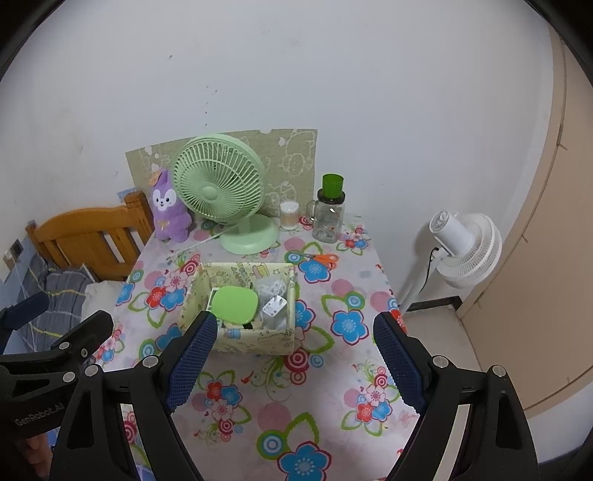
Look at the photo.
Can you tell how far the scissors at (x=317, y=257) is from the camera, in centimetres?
59.8 cm
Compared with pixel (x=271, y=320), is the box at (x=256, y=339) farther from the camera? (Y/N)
N
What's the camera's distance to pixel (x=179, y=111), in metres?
0.479 m
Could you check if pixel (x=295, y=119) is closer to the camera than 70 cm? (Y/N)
Y
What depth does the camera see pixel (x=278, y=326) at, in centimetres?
42.2 cm
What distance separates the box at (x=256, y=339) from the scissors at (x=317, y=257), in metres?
0.308 m
